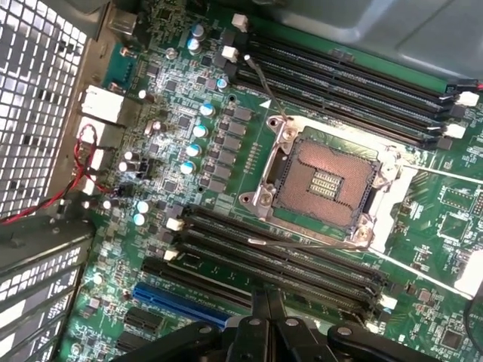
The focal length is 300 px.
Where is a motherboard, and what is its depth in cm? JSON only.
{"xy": [334, 195], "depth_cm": 20.4}
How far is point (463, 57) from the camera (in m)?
0.166
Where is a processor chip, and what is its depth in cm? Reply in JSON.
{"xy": [326, 182], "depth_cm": 20.4}
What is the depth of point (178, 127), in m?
0.208
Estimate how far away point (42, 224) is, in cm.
18.7
